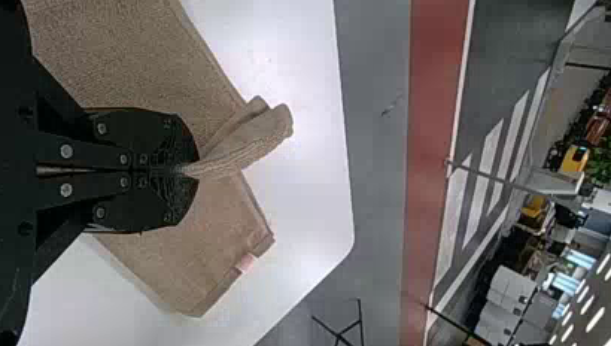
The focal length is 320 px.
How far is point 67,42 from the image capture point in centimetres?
26.4

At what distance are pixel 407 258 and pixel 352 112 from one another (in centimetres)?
227.2

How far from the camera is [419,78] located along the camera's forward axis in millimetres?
2399

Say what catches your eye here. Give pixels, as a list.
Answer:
- towel (248, 140)

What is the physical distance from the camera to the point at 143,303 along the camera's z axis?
407 millimetres

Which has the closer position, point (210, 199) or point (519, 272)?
point (210, 199)

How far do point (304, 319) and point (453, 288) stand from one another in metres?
4.405

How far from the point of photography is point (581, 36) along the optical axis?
573.5cm

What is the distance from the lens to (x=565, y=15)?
15.517 ft

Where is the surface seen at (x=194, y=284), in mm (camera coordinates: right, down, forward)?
(-149, 149, 434)

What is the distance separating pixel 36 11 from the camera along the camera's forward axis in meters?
0.246

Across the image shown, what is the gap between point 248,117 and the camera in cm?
39.1

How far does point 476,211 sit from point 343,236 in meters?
5.033

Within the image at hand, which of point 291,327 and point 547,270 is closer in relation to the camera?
point 291,327

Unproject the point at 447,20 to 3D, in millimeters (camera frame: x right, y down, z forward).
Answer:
(1069, -1148, 2389)

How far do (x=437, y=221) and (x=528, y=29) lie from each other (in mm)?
2536

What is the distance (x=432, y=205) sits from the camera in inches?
139.40

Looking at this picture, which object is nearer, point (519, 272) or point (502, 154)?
point (502, 154)
